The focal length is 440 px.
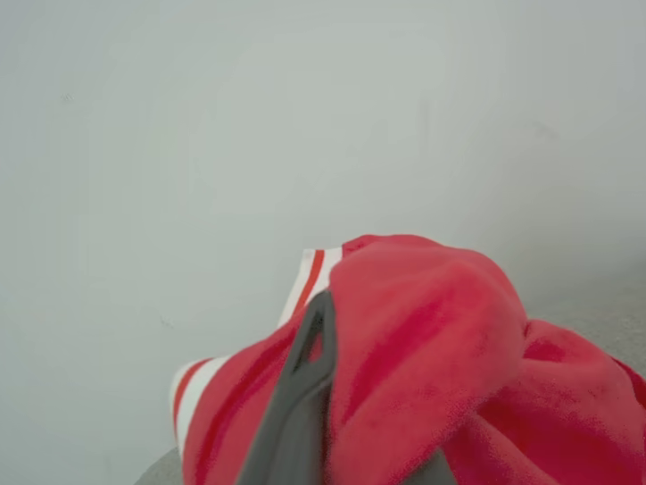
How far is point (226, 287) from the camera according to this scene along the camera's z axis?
45.5 cm

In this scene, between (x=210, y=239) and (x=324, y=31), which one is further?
(x=210, y=239)

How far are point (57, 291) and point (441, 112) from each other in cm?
41.5

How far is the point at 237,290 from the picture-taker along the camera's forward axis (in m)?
0.457

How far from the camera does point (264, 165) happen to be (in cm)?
39.3

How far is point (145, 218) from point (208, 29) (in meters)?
0.180

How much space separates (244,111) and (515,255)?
29.9cm

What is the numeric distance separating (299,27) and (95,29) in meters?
0.156

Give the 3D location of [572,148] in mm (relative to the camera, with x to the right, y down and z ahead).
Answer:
(226, -85, 396)

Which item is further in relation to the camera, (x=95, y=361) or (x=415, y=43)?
(x=95, y=361)

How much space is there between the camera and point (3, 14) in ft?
1.067

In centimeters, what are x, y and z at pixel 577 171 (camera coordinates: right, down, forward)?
(23.8, -6.6, 40.8)

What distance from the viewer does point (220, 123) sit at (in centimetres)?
37.4

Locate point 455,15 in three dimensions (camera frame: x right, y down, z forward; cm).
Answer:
(10.3, -17.6, 33.9)

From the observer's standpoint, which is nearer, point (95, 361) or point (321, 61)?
point (321, 61)

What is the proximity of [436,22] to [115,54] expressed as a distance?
25.3 cm

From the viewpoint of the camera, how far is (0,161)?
0.385 metres

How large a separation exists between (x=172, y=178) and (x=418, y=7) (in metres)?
0.249

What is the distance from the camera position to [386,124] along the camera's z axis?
0.378m

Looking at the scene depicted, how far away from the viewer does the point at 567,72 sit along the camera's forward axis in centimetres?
36.3

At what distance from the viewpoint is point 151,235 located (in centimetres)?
42.5
